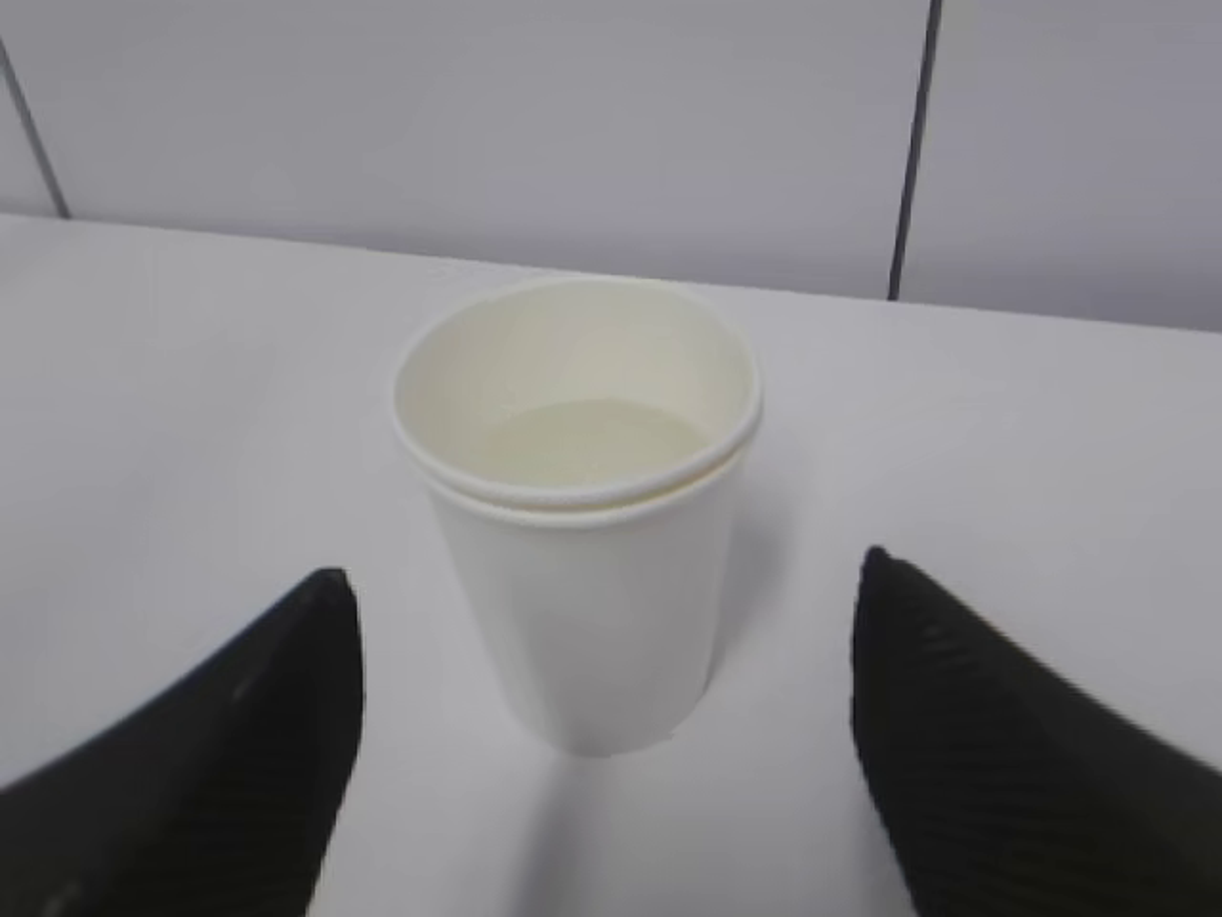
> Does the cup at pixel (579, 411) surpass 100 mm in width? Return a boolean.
False
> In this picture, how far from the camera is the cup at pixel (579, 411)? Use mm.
Around 228 mm.
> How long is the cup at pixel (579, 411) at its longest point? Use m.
Roughly 0.104 m.
